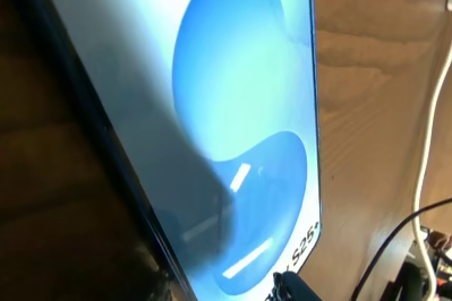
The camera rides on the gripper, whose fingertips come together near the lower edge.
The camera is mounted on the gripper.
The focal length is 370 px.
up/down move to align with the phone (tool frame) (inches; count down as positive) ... -2.5
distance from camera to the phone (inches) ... 2.8
